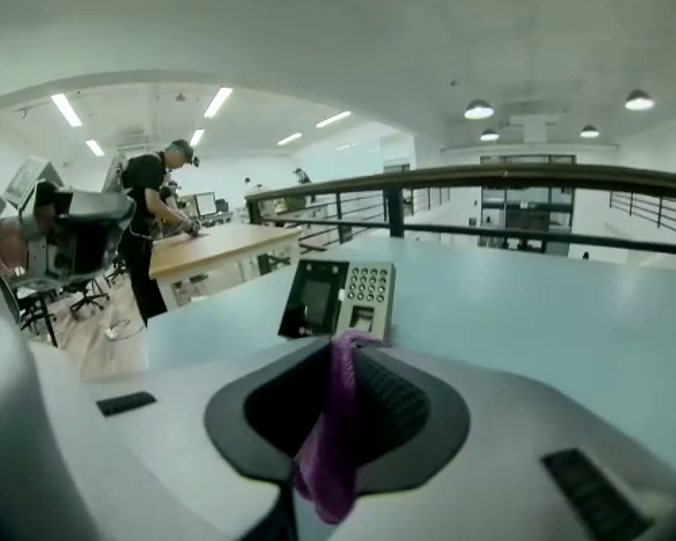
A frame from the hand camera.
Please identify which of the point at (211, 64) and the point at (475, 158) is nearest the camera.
The point at (211, 64).
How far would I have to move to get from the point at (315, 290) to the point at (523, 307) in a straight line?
Approx. 15 in.
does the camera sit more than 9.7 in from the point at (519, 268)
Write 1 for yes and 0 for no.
1
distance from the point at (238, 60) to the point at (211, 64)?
Approx. 11 in.
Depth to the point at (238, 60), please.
Approx. 49 in.
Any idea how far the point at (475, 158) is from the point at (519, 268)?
Approx. 271 in.
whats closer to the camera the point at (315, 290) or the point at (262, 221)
The point at (315, 290).
